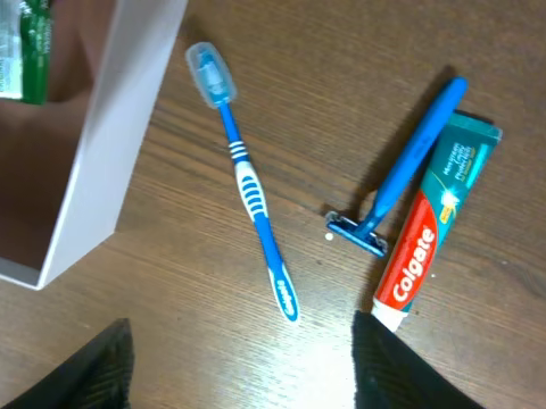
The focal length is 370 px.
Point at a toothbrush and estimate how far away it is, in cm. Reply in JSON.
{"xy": [207, 67], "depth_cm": 20.6}
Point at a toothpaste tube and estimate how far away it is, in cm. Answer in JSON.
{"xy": [468, 141], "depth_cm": 21.6}
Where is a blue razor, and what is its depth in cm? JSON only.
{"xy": [360, 232], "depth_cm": 22.7}
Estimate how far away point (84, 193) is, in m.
0.166
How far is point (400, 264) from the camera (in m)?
0.228
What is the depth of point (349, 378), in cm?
26.2
